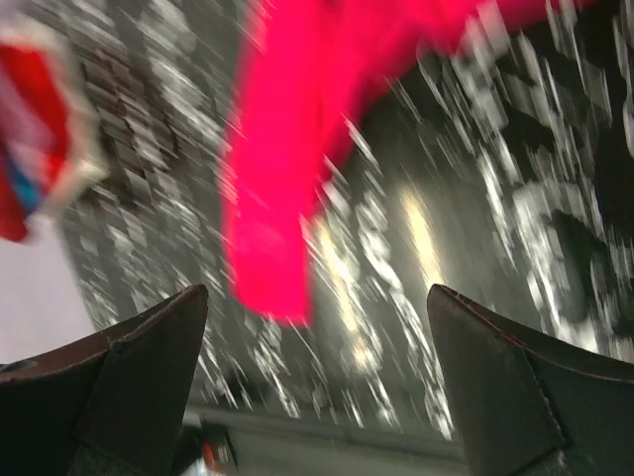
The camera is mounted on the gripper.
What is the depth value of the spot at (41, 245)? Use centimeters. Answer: ~78.7 cm
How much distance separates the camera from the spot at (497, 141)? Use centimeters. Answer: ~28.7 cm
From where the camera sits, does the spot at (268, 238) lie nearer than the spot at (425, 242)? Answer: No
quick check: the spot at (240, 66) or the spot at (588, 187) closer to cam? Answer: The spot at (588, 187)
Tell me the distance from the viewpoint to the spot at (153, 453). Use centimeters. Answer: ~10.1 cm
